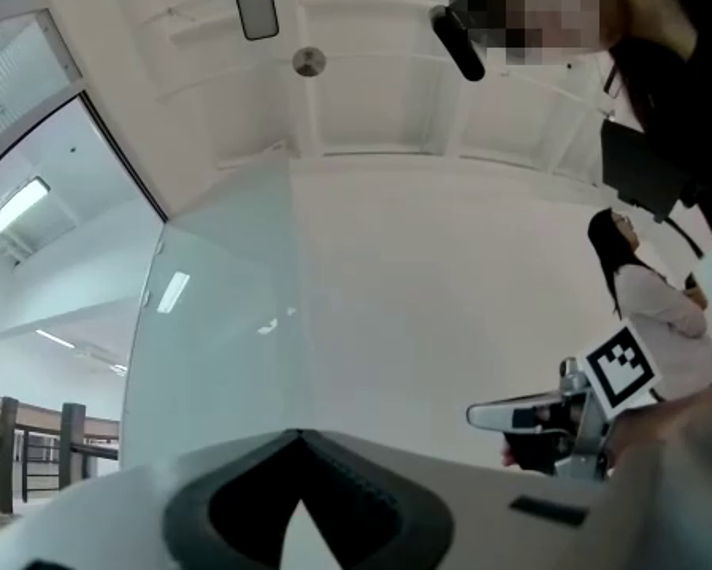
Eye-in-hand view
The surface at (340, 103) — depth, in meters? 2.078 meters.
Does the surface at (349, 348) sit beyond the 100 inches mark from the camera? Nope.
